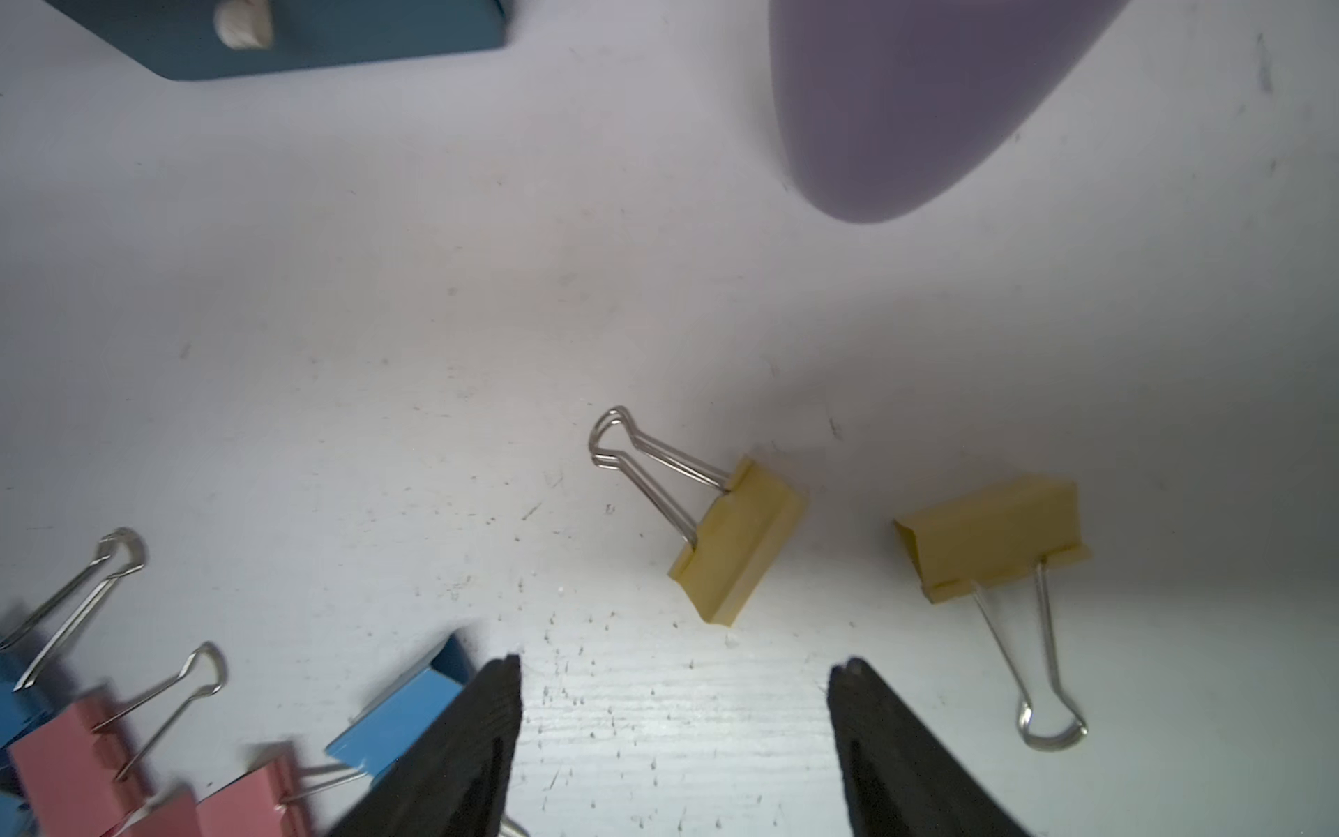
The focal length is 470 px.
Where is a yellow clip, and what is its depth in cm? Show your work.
Location: (732, 547)
Endpoints: (589, 448), (768, 566)
Size in pixels = √((768 - 589)² + (566 - 448)²) = 214 px
Physical size ≈ 7.9 cm
Depth = focal length · physical size / size in pixels = 470 · 7.9 / 214 = 17.4 cm
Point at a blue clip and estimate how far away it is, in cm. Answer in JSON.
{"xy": [388, 727], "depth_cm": 17.1}
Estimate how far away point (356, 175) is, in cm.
21.7
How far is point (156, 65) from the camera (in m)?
0.226
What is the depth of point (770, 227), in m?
0.186
